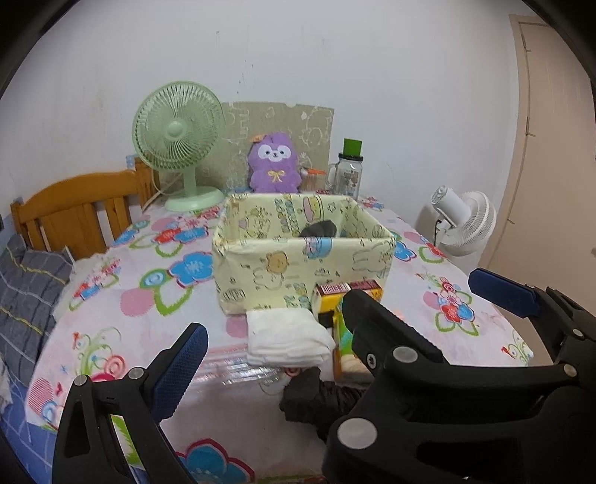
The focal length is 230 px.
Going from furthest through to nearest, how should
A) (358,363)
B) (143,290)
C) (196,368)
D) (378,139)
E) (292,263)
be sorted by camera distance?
1. (378,139)
2. (143,290)
3. (292,263)
4. (358,363)
5. (196,368)

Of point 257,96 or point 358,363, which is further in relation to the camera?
point 257,96

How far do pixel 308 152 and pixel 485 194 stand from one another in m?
1.001

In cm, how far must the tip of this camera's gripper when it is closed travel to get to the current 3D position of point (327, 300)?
10.1

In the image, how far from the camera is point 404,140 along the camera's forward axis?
0.700 meters

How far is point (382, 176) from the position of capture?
2.516ft

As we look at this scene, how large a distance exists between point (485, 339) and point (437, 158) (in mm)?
805

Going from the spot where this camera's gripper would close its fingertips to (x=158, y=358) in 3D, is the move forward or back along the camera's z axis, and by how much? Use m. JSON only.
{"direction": "back", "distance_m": 0.057}

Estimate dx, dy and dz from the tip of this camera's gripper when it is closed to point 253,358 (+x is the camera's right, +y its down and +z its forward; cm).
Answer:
(-3.8, 4.4, 3.9)

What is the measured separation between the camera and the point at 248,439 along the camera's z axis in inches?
5.54

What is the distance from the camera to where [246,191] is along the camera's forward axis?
2.160 feet

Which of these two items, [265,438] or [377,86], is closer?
[265,438]

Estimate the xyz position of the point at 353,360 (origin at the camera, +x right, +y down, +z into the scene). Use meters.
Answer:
(0.048, 0.090, 0.190)

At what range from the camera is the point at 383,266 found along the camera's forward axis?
253 mm

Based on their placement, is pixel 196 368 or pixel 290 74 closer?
pixel 196 368

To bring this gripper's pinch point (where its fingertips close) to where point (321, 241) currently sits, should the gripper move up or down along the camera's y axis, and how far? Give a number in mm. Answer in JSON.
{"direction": "up", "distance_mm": 52}

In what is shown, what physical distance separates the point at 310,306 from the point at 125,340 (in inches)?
9.01

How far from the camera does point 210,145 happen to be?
445 mm

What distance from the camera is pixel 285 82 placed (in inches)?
21.14

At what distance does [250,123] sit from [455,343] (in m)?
0.722

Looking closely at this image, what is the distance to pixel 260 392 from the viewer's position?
18.1cm

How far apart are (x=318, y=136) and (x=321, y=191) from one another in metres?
0.187

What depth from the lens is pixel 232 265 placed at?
0.209m

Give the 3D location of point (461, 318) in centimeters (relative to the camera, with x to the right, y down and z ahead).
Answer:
(23.7, 8.6, 27.0)

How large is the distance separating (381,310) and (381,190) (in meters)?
0.818

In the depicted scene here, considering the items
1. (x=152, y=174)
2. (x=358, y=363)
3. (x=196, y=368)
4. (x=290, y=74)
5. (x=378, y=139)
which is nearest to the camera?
(x=196, y=368)

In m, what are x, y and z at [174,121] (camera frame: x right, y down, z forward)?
(-0.262, -0.287, 0.359)
